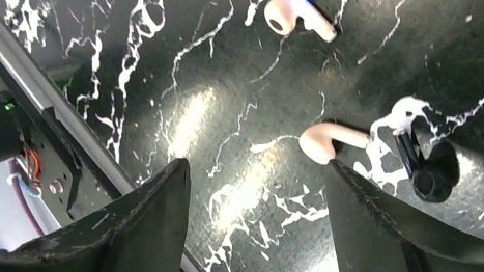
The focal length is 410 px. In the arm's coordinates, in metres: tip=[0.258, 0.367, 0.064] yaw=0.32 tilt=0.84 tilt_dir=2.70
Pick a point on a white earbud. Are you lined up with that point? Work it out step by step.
White earbud: pixel (283, 8)
Spot straight below the gripper: (320, 128)
Gap right in the picture ≈ -0.017 m
Gap up in the picture ≈ 0.052 m
Picture right, in the arm's axes = (cos(yaw), sin(yaw)) = (cos(0.32), sin(0.32)) = (0.949, 0.315)
Picture up, in the arm's axes = (-sin(yaw), cos(yaw)) = (-0.315, 0.949)
Move = gap right * picture right + gap up * picture up = -0.017 * (0.949, 0.315) + 0.052 * (-0.315, 0.949) = (-0.033, 0.044) m
Target = tip + move = (0.258, 0.367) + (-0.033, 0.044) = (0.225, 0.411) m
Distance to move = sqrt((-0.033)^2 + 0.044^2) = 0.055 m
Lined up (within 0.02 m)? 0.055 >= 0.02, so no
